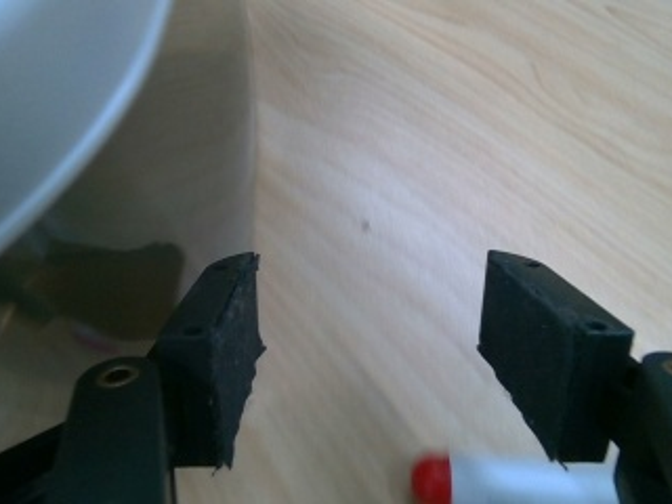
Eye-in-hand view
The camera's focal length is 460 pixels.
In the real scene, the surface at 303,87 and the surface at 330,368 are separated by 14.0 cm, point to point.
In the real scene, the surface at 551,164 and the surface at 219,313 are separated by 16.1 cm, point to point.
In the real scene, the surface at 599,198 and the surface at 559,479 are separated by 10.5 cm, point to point.
